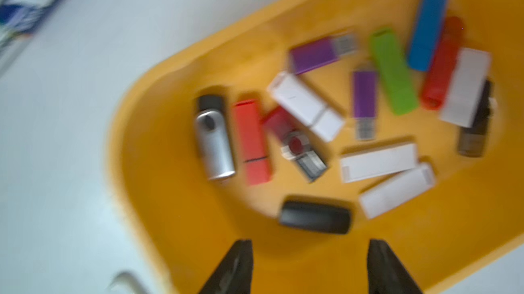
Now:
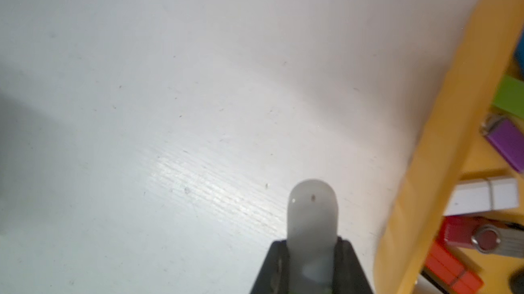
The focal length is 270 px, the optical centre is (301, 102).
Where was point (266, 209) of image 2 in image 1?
hidden
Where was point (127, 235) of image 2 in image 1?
out of view
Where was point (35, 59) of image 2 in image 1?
out of view
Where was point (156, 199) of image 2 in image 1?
[56, 288]
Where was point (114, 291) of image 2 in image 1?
out of view
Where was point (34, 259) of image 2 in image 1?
out of view
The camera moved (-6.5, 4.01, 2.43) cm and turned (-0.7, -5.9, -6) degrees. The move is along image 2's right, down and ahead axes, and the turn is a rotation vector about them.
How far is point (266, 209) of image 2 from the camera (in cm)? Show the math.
Match in image 1: hidden, so can't triangulate
Estimated depth: about 18.2 cm
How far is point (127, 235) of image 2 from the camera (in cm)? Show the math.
Match in image 1: out of view, so can't triangulate
Estimated depth: about 18.5 cm
